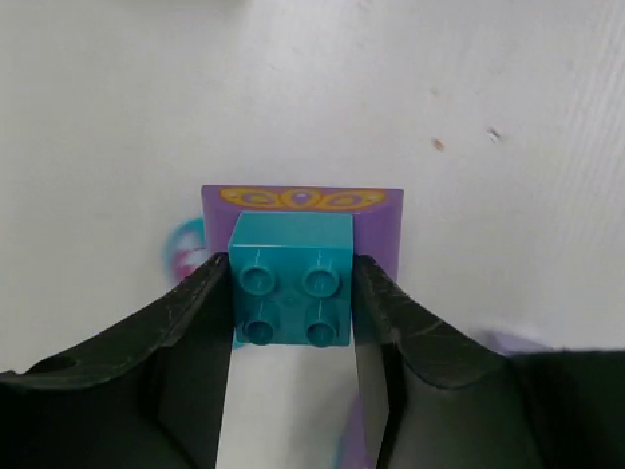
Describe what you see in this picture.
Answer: Two black gripper fingers hold a teal toy brick in front of a purple piece with a yellow-orange pattern, above a pale surface with a few other blurry colourful items around.
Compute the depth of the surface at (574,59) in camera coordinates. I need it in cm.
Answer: Estimated at 24.7 cm.
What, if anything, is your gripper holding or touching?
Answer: The gripper is holding a teal toy brick with four round studs.
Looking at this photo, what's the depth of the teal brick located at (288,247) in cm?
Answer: Estimated at 12.8 cm.
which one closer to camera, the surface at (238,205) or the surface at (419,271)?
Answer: The closer one is the surface at (238,205).
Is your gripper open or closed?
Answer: It is closed around an object, with the fingers held apart by it.
